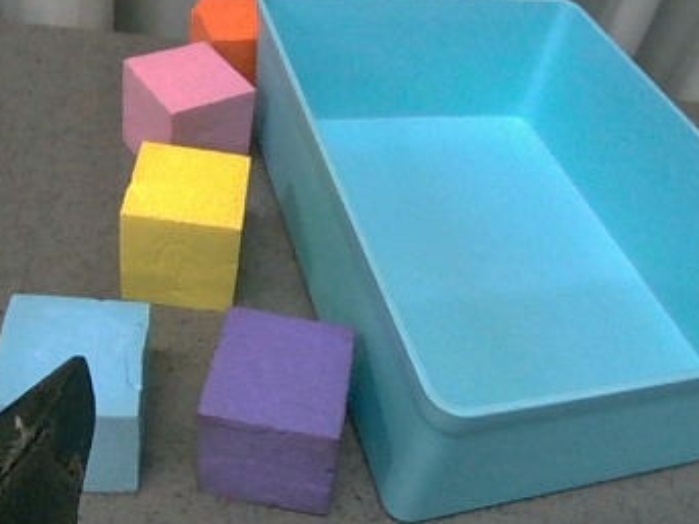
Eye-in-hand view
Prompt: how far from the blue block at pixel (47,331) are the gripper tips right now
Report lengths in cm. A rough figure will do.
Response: 27 centimetres

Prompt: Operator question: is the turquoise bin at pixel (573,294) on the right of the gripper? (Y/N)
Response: Y

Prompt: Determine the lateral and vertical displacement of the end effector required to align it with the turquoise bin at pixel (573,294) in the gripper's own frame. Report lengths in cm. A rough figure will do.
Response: 13 centimetres right; 23 centimetres down

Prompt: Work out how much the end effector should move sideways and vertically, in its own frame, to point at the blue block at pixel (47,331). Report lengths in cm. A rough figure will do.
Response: 13 centimetres left; 15 centimetres down

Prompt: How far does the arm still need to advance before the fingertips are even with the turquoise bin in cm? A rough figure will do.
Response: 32 centimetres

